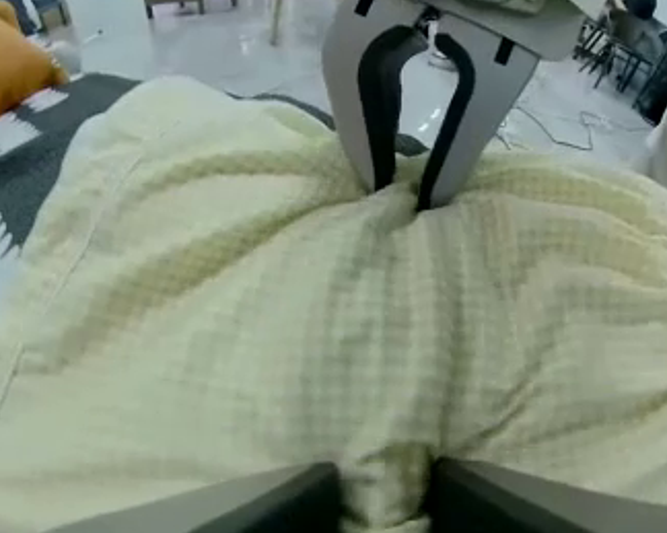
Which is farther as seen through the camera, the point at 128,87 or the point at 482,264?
the point at 128,87

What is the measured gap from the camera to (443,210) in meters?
0.146

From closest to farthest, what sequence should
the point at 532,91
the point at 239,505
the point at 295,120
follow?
1. the point at 239,505
2. the point at 295,120
3. the point at 532,91

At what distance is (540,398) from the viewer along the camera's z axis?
3.67 inches

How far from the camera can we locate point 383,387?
0.322ft

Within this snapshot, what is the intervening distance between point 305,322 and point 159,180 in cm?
10.6

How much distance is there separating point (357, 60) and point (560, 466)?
20.2cm

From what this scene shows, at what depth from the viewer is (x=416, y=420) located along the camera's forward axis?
9.2cm

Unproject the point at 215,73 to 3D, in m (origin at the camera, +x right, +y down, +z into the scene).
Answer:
(-0.621, -0.997, 1.487)

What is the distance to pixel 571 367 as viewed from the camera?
0.095 meters

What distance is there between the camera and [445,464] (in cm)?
8.1

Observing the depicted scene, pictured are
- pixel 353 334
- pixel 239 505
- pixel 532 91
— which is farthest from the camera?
pixel 532 91

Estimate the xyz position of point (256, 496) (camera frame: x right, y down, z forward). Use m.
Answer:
(-0.021, 0.055, 0.064)

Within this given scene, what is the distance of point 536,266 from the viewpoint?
0.119 metres

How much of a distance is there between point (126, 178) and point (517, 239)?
20.5 cm

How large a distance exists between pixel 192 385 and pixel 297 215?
8.6 centimetres

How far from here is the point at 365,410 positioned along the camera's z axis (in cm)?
9.6

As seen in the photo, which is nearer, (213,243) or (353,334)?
(353,334)

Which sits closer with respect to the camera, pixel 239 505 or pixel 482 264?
pixel 239 505

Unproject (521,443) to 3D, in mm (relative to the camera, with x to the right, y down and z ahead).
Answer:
(68, 64, 89)

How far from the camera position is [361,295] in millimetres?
114

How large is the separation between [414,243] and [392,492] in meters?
0.094

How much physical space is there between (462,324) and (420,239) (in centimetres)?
3.9
